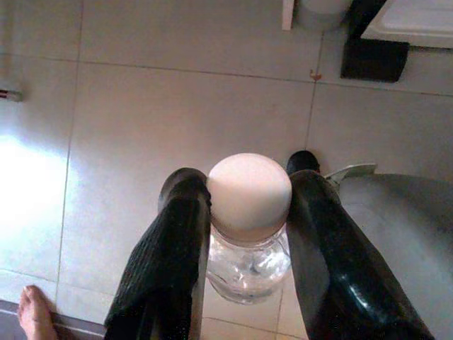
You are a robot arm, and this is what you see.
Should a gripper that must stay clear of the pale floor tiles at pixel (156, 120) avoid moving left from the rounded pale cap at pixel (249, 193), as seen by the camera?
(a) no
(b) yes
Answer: (b) yes
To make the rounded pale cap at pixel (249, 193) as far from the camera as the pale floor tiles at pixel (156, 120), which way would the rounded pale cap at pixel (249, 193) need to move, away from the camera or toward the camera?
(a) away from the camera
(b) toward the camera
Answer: (a) away from the camera
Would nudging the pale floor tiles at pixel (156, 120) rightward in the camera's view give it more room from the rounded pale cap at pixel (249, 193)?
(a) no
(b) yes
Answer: (a) no
